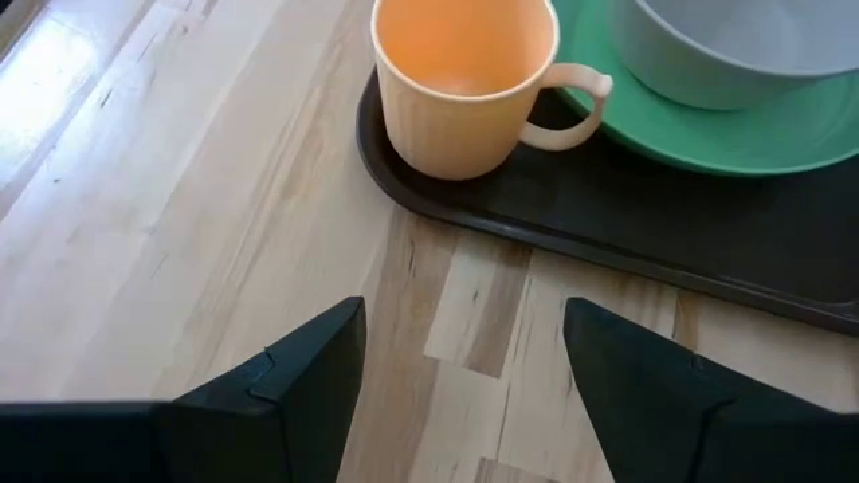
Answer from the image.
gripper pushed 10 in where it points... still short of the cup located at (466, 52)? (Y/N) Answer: N.
